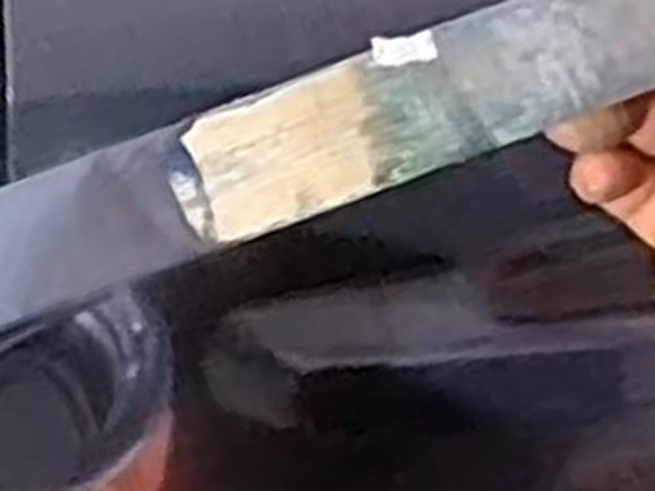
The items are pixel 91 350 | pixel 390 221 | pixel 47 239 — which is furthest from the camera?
pixel 390 221

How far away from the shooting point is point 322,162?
1.040ft

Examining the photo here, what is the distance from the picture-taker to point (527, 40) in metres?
0.320

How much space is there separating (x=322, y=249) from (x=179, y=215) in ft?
0.315

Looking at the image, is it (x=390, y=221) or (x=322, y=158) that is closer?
(x=322, y=158)

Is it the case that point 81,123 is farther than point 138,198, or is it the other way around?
point 81,123

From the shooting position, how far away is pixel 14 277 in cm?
31.0

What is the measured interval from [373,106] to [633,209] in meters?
0.087

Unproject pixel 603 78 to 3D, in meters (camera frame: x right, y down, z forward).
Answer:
(0.064, -0.039, 0.324)

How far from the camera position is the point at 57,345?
1.141ft

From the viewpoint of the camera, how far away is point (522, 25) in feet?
1.047

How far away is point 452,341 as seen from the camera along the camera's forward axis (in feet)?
1.286

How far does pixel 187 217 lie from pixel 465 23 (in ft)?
0.255

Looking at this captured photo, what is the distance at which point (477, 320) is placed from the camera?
39.9 cm

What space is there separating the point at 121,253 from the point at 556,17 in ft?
0.373

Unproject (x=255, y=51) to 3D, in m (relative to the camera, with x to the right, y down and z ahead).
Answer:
(-0.021, -0.055, 0.390)

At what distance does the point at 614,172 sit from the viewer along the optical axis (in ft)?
1.110

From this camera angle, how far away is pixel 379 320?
399 mm

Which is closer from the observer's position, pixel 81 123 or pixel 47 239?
pixel 47 239

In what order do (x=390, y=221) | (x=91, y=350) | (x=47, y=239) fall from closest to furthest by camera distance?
(x=47, y=239) → (x=91, y=350) → (x=390, y=221)

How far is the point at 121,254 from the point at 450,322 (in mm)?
119

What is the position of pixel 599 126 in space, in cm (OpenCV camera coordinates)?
(6.5, -2.9, 33.3)

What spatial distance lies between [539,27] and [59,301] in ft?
0.416
